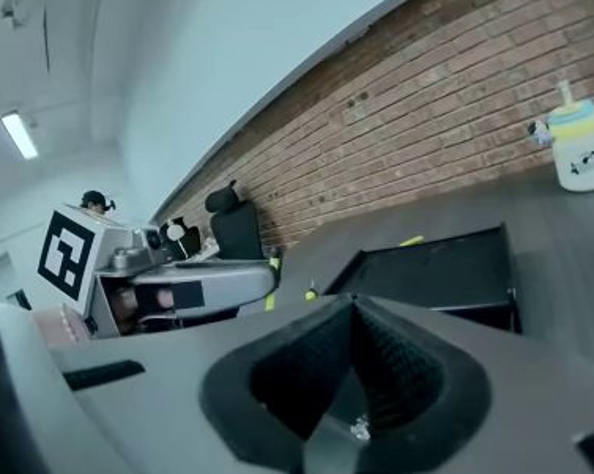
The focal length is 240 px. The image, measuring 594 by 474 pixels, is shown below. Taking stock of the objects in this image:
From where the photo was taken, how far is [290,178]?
4.306ft

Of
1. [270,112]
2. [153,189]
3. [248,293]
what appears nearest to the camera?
[248,293]

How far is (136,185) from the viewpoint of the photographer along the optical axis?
3.535 metres

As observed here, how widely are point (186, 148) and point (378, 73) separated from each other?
157.2 cm

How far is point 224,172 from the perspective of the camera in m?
1.771

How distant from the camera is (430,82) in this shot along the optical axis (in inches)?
23.94

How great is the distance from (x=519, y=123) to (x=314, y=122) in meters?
0.852

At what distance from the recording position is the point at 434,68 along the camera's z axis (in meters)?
0.576

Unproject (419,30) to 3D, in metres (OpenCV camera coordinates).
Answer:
(0.392, -0.691, 0.535)

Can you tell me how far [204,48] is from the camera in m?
1.123

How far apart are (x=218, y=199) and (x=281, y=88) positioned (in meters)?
0.901

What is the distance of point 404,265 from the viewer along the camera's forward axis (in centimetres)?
31.1

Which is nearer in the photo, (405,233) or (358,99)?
(405,233)

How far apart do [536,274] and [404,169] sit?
2.356 ft

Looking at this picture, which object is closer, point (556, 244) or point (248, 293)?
point (248, 293)

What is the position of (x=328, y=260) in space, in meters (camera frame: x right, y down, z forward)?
(0.086, 0.067, 0.668)

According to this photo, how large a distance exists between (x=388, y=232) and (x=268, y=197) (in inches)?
40.85

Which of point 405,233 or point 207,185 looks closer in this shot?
point 405,233

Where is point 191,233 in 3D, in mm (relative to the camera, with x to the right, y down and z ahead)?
(-1032, -6, 2352)

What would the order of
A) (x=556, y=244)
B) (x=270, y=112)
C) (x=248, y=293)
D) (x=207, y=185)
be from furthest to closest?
(x=207, y=185)
(x=270, y=112)
(x=556, y=244)
(x=248, y=293)

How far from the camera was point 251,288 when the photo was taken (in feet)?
0.602

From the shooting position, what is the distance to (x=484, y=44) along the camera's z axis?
0.427m

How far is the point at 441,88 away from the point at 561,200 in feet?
1.828
